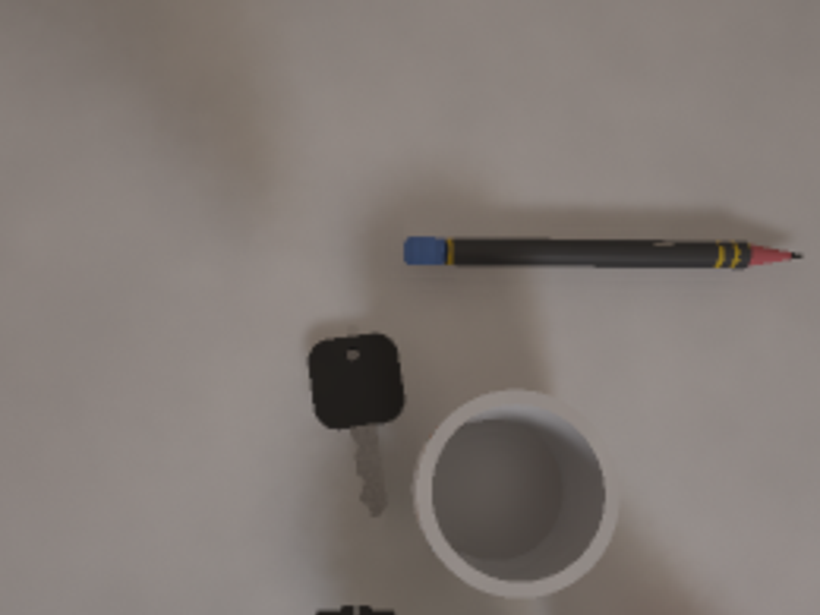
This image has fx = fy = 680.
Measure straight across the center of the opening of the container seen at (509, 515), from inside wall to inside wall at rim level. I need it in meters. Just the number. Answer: 0.042
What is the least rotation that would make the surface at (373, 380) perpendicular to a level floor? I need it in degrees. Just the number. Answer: 90
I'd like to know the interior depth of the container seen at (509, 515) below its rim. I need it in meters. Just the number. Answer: 0.034
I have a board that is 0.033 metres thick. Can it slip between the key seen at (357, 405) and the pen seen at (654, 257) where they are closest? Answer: No.
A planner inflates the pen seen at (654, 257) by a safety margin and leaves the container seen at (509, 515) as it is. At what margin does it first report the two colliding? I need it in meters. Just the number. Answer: 0.044
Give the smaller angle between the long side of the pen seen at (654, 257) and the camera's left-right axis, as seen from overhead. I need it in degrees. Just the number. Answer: 0
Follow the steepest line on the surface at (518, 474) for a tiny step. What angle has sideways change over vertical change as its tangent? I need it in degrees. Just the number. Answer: 90
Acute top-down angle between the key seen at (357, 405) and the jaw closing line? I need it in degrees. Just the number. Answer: 81
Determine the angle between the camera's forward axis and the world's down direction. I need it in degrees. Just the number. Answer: 14
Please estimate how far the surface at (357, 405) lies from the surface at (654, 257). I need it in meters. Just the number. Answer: 0.101
